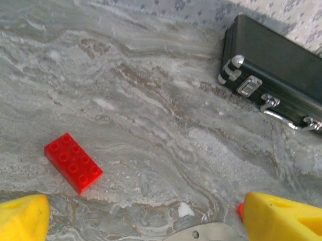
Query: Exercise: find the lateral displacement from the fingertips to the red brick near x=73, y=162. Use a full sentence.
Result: The left/right gap between the gripper fingers and the red brick near x=73, y=162 measures 7.7 cm to the left.
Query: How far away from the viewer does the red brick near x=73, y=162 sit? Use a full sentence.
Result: From the viewpoint of this photo, the red brick near x=73, y=162 is 24.9 cm away.
